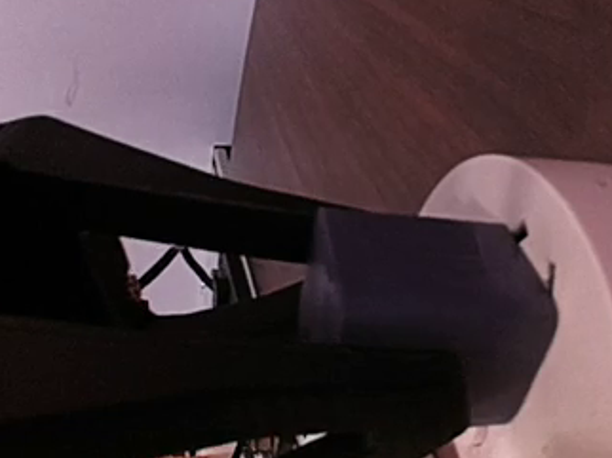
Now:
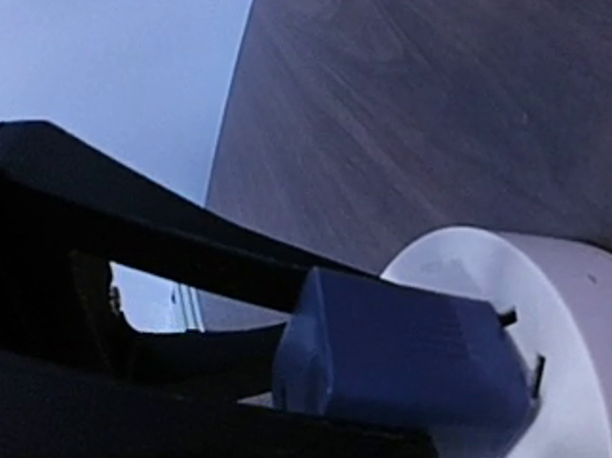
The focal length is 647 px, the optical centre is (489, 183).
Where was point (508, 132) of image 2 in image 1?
out of view
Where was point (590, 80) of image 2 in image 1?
out of view
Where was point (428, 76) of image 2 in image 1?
out of view
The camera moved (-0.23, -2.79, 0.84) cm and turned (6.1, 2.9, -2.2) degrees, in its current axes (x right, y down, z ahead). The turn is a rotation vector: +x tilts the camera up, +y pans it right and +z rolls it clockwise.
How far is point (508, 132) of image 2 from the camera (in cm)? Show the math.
Match in image 1: out of view, so can't triangulate
Depth ≈ 16.5 cm
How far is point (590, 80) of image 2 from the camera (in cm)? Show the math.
Match in image 1: out of view, so can't triangulate
Depth ≈ 14.2 cm
